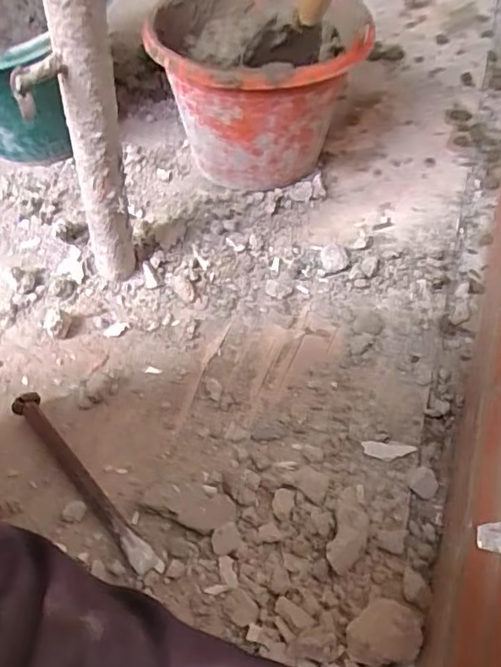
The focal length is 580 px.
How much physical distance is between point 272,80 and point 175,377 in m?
0.302

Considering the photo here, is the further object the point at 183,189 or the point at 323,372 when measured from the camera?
the point at 183,189

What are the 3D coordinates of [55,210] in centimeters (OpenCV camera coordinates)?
(-23.9, -14.7, 71.4)

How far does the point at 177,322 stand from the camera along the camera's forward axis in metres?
0.632

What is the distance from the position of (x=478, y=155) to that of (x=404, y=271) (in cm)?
23.9

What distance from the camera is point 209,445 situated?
54.6 cm

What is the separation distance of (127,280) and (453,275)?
0.369 meters

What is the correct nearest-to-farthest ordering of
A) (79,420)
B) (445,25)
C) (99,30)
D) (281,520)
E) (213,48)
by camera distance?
1. (99,30)
2. (281,520)
3. (79,420)
4. (213,48)
5. (445,25)

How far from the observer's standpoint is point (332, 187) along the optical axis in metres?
0.747

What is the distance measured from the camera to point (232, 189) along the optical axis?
0.724 m

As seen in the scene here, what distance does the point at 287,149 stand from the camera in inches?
26.73

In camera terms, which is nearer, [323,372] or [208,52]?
[323,372]

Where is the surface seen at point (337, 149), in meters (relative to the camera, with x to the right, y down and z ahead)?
(0.113, -0.239, 0.794)

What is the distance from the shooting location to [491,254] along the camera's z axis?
71.6cm

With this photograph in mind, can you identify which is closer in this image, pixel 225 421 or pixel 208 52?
pixel 225 421

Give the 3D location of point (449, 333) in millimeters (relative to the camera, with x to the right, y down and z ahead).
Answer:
(213, 2, 632)

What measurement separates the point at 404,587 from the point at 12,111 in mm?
648

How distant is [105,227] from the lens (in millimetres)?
591

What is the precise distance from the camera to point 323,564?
472 millimetres

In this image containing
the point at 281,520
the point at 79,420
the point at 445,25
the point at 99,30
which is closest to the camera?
the point at 99,30

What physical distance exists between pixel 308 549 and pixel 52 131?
1.896 ft

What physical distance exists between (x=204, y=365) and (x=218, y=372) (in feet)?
0.057

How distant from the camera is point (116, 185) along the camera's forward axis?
559 mm
